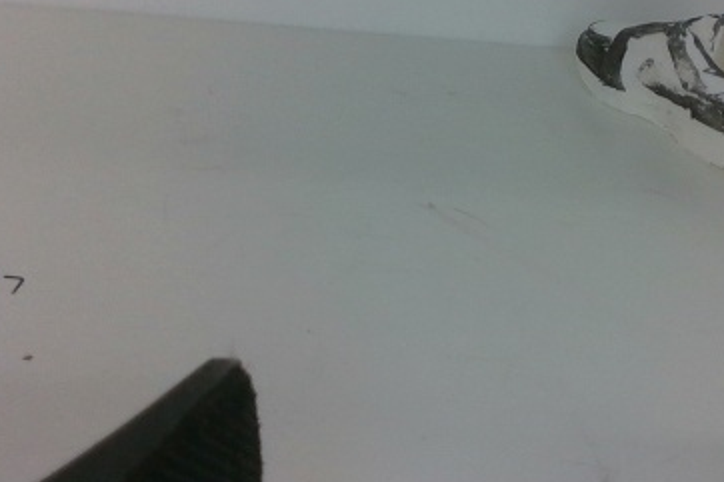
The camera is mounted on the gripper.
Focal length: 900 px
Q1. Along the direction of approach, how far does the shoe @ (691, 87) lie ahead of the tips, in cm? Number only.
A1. 40.1

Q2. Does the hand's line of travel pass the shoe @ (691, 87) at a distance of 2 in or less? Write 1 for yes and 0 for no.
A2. 0

